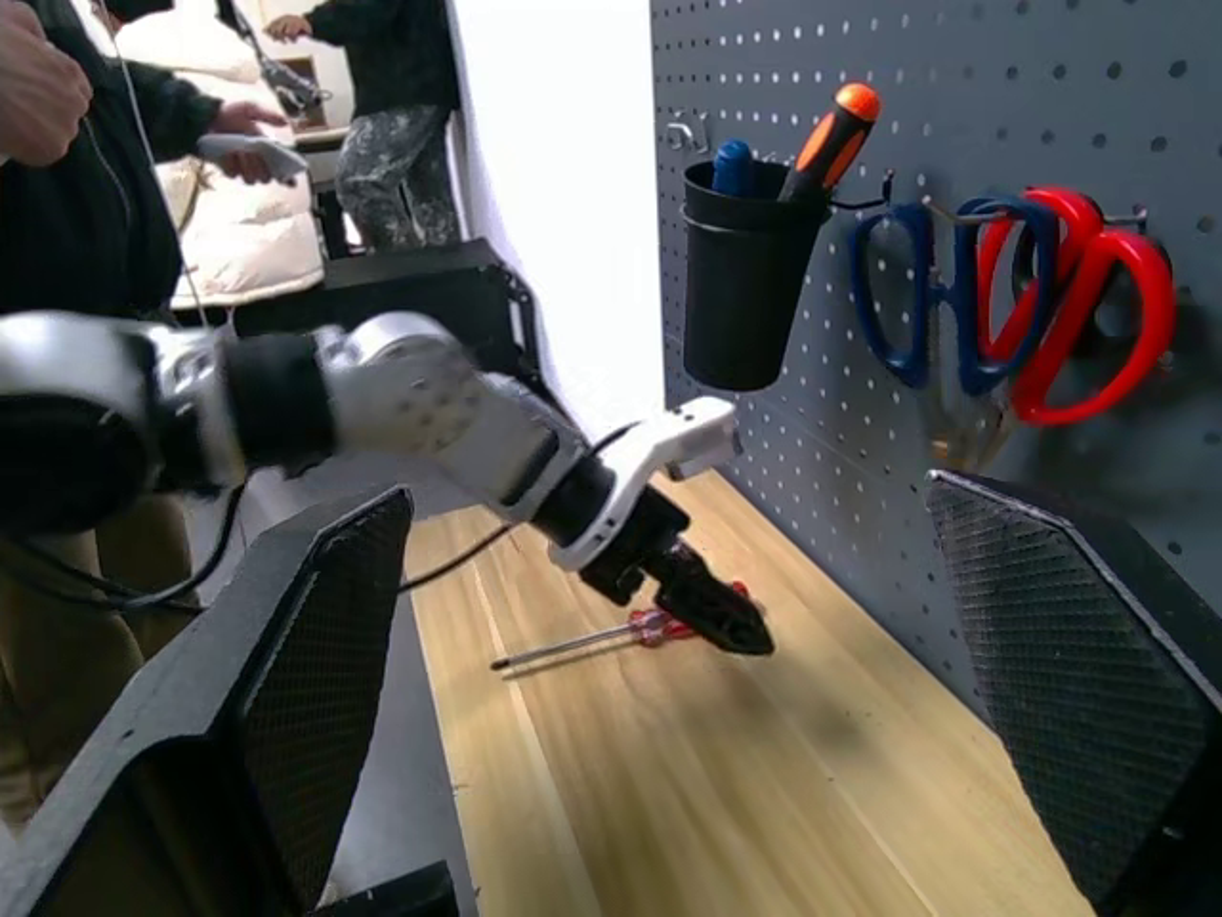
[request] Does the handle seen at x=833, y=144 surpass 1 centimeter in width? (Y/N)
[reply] Y
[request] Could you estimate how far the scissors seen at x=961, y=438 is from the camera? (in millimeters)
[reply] About 390 millimeters from the camera.
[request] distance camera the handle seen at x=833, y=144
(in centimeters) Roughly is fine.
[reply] Depth: 35 centimeters.
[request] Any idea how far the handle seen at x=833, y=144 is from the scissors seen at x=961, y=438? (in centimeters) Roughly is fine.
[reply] About 16 centimeters, straight-line.
